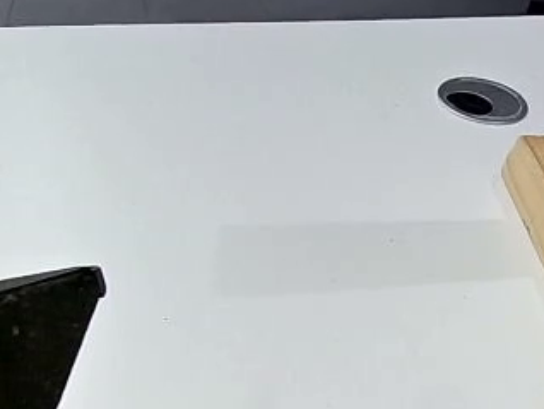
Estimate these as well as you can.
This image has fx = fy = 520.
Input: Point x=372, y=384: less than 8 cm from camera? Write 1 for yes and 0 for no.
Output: 0
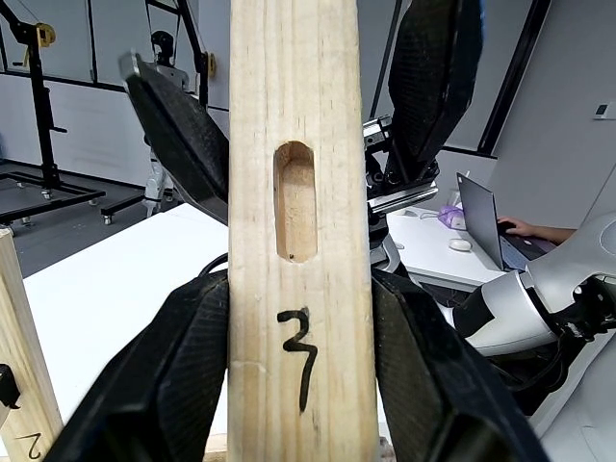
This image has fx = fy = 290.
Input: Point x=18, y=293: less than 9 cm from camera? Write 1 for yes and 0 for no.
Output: 0
